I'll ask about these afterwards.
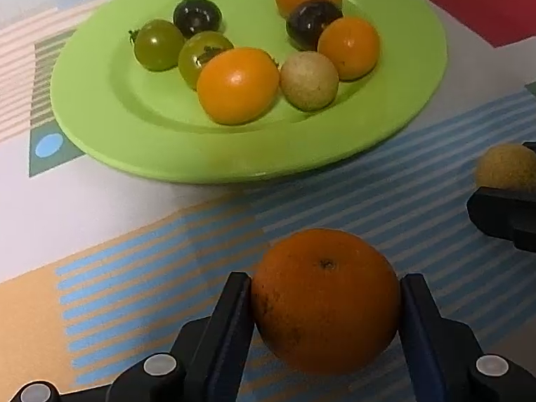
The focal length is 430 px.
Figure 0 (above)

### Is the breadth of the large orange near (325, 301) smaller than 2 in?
yes

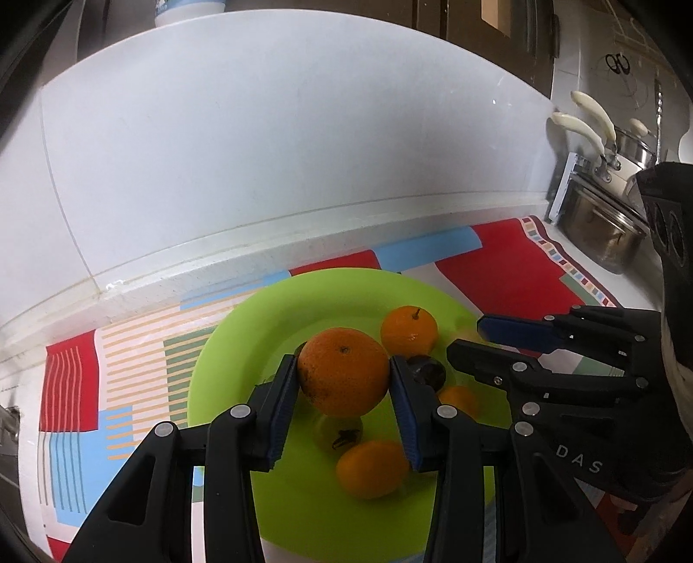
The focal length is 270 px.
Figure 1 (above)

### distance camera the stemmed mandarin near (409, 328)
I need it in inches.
about 6.7 in

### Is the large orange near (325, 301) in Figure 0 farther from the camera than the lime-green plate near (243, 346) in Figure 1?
no

